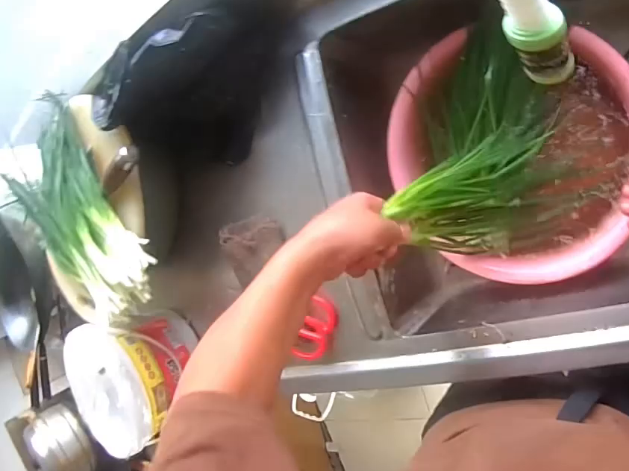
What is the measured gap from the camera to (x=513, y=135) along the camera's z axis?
54.2cm

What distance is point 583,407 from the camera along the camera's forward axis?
0.427 m

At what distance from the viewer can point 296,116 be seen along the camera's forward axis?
59.4cm

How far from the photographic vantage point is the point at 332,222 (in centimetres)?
42.3

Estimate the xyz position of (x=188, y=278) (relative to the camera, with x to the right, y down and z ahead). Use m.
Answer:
(-0.231, 0.069, 0.810)

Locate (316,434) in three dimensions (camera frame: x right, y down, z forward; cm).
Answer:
(-2.4, 77.1, 170.1)

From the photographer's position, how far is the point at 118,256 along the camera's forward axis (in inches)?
22.83

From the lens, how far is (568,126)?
513mm

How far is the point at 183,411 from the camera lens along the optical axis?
330 millimetres

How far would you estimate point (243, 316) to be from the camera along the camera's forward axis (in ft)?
1.268

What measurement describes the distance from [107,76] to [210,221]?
11.14 inches

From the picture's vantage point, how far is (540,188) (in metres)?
0.540

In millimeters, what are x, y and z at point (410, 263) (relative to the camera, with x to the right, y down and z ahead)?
(140, 42, 666)
